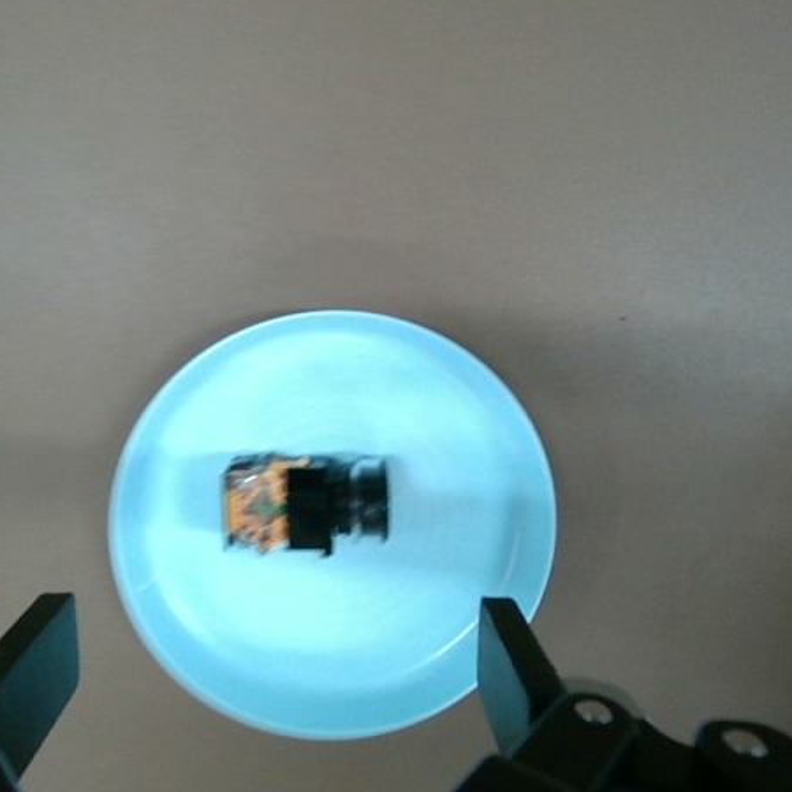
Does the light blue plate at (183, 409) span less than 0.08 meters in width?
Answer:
no
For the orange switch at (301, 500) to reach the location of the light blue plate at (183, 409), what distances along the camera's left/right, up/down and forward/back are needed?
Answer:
left by 0.05 meters, up by 0.04 meters and forward by 0.02 meters
